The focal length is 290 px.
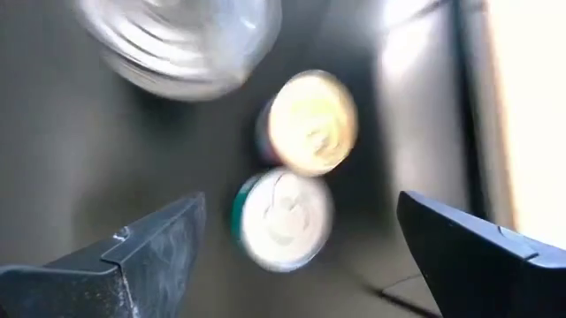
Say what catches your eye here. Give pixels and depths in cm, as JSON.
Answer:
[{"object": "gold-lidded tin", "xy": [311, 124], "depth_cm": 25.9}, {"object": "green-sided tin", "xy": [282, 220], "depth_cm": 25.3}]

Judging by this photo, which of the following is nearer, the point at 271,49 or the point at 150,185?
the point at 150,185

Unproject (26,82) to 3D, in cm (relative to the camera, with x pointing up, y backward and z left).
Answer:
(5.5, -20.3, 18.3)

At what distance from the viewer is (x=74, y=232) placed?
0.686ft

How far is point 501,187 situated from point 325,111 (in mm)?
152

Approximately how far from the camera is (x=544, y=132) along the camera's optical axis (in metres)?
0.224

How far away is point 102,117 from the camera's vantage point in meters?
0.223

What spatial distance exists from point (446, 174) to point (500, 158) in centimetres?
19.7

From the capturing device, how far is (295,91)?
25.1 cm

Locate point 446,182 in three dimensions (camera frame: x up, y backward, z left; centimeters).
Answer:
(-3.2, -40.2, -23.1)

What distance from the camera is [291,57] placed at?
0.304m

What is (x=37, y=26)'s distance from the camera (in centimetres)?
20.9

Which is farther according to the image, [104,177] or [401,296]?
[401,296]

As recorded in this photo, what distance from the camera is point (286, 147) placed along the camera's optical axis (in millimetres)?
244

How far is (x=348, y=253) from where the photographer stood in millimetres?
318

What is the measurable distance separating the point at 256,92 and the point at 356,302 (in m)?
0.253

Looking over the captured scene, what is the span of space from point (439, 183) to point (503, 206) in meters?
0.187

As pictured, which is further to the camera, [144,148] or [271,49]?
[271,49]
